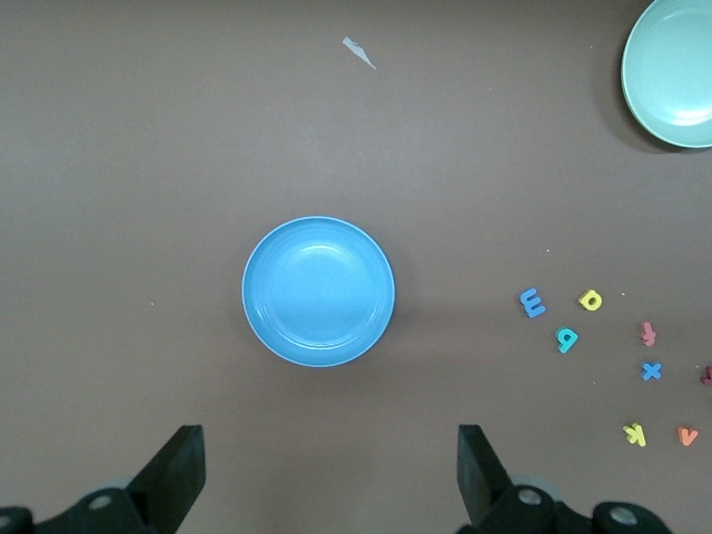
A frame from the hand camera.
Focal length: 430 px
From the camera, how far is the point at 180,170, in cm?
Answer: 57
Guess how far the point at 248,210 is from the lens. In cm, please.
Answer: 57
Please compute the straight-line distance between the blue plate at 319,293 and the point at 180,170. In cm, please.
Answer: 24
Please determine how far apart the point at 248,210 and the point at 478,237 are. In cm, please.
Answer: 31
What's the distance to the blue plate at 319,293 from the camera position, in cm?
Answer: 58
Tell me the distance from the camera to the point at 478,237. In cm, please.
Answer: 57
